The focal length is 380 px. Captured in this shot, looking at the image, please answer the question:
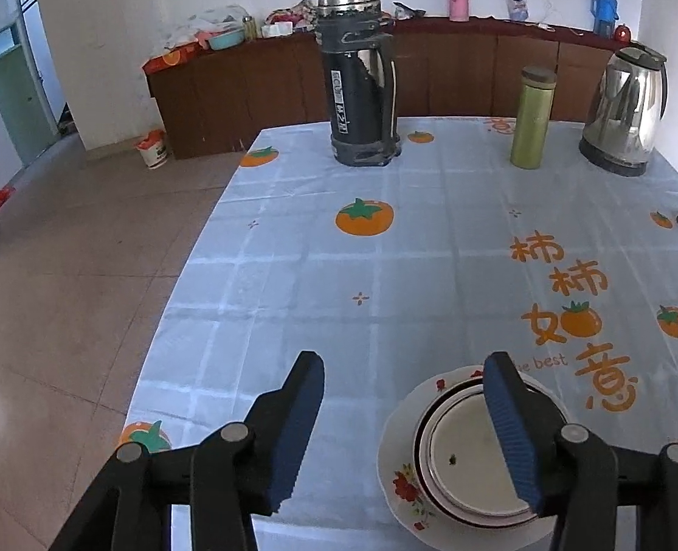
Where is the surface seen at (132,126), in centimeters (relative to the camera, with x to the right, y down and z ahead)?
(-206.5, -138.6, 303.7)

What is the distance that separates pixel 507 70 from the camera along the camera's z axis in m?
1.879

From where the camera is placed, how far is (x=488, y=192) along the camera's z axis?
569mm

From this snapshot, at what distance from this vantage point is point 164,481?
3.02 inches

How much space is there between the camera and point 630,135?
51.7cm

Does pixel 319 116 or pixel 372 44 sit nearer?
pixel 372 44

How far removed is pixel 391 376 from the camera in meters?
0.385

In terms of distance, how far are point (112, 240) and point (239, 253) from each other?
2129 mm

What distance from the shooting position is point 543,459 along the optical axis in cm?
7.0

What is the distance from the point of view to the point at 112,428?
1.277 metres

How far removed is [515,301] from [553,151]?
1.392 feet

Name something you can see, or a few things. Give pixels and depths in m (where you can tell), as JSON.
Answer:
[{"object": "persimmon-print tablecloth", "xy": [428, 258], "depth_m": 0.490}, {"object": "white flowered plate", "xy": [402, 483], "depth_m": 0.276}, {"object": "pale dish", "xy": [458, 468]}, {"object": "green bottle", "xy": [532, 118], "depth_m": 0.536}, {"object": "dark thermos", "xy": [361, 82], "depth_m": 0.557}, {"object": "steel kettle", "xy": [629, 112], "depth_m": 0.495}]

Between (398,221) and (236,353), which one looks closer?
(236,353)

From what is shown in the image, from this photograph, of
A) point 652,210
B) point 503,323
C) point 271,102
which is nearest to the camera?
point 503,323

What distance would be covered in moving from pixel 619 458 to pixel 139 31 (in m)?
3.560

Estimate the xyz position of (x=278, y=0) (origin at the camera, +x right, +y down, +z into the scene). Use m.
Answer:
(-0.521, -1.941, 2.130)

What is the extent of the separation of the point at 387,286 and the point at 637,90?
59.2cm

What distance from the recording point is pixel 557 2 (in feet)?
5.606
